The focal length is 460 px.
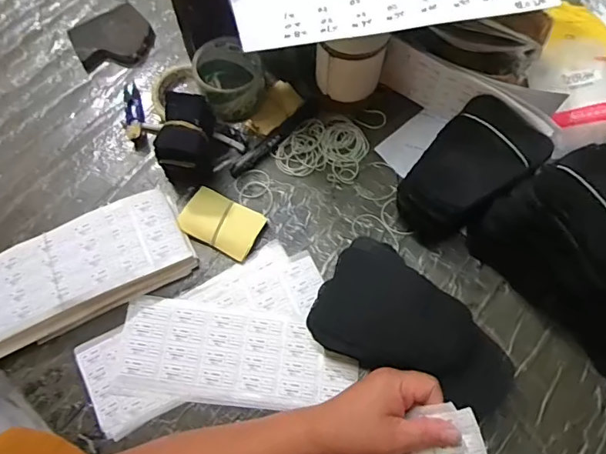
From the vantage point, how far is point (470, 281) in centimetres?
53.5

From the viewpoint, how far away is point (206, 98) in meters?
0.549

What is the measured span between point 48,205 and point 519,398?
1.896ft

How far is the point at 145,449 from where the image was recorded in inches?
16.19

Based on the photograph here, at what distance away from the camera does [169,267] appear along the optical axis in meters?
0.512

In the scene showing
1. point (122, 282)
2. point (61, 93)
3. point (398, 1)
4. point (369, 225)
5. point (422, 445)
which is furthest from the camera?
point (61, 93)

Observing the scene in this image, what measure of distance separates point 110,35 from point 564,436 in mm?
738

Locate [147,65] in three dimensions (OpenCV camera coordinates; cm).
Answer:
(-22.0, -22.9, 64.6)

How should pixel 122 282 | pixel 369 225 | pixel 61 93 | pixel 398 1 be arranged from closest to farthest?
pixel 398 1 → pixel 122 282 → pixel 369 225 → pixel 61 93

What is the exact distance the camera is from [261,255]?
21.34 inches

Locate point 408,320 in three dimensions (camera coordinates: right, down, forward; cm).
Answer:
(11.0, 9.8, 48.5)

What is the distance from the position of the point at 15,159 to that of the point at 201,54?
0.274 m

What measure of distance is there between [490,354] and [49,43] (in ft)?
2.277

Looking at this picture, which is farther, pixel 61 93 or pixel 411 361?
pixel 61 93

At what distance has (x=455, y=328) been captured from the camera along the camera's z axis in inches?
18.37

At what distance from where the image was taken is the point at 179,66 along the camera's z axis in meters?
0.632

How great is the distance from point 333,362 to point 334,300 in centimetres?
6.5

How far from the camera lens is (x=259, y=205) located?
1.862ft

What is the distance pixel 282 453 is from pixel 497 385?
213mm

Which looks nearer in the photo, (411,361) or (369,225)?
(411,361)

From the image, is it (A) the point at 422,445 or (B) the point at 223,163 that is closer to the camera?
(A) the point at 422,445

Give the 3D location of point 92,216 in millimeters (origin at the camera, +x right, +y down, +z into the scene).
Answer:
(-236, -12, 512)

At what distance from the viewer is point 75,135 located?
595mm
